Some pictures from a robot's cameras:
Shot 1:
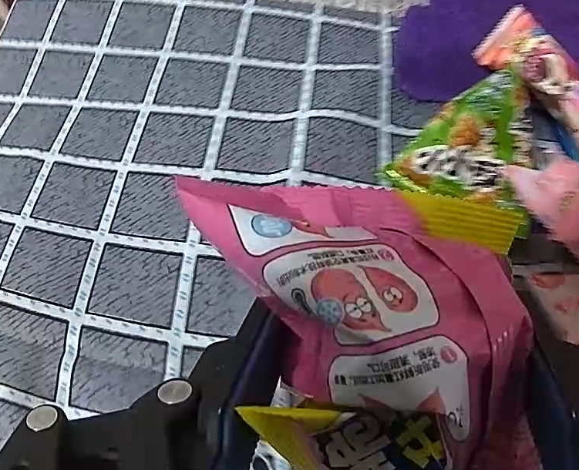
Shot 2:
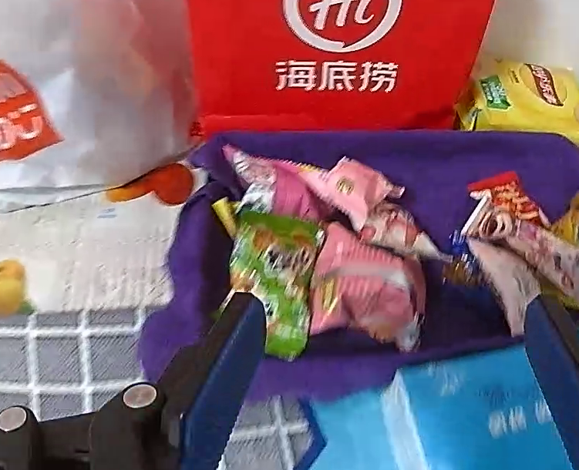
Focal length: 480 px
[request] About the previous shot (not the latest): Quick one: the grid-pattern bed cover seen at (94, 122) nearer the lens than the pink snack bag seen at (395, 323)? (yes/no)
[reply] no
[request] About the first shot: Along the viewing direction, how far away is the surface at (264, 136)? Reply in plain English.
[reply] It's 229 mm away.
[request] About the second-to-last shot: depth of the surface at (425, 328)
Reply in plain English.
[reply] About 77 mm from the camera.
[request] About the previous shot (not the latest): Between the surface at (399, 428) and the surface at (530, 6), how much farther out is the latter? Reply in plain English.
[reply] Approximately 223 mm.
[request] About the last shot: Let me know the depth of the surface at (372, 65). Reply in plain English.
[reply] The surface at (372, 65) sits about 348 mm away.
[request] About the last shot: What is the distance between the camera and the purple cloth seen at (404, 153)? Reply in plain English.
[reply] The depth is 400 mm.
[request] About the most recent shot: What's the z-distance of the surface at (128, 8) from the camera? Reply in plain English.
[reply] It's about 332 mm away.
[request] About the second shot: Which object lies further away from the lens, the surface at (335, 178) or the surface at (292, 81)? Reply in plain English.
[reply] The surface at (292, 81) is more distant.
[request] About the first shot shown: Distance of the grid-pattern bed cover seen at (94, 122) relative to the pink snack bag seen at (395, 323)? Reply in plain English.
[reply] 211 mm or so.
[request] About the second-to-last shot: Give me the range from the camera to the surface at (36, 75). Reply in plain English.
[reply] Looks like 248 mm.
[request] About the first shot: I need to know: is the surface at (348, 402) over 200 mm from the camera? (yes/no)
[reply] no
